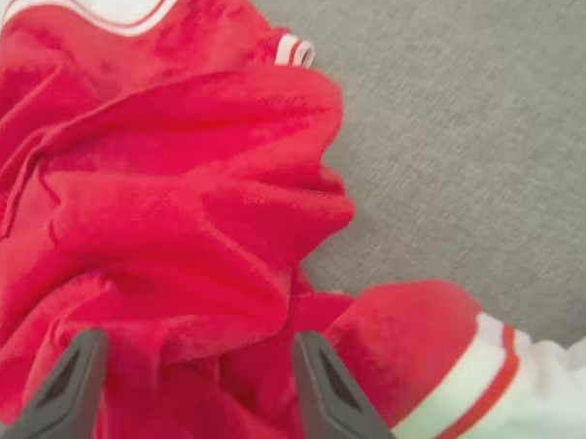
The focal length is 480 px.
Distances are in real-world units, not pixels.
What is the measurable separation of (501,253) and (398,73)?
88 mm

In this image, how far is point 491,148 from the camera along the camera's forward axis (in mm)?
202

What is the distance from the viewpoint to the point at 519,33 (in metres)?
0.225

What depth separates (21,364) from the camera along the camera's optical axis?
0.389 feet

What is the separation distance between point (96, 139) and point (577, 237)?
16.3 cm

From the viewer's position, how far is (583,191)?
19.0 centimetres

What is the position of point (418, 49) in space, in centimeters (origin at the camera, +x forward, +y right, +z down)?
(22.8, 5.2, -7.3)

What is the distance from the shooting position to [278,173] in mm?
143

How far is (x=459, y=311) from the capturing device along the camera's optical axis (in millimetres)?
122

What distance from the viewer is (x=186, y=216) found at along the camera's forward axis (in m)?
0.123

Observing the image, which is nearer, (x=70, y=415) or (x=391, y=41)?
(x=70, y=415)

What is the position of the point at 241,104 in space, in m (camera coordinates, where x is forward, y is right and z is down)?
(0.149, -0.016, -0.035)

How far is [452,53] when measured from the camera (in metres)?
0.224

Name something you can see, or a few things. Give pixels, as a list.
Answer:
- red folds [155,163]

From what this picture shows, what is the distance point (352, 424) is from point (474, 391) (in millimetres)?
44

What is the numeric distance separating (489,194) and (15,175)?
0.559 ft

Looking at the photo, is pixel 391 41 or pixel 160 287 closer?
pixel 160 287

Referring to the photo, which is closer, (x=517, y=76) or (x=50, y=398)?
(x=50, y=398)
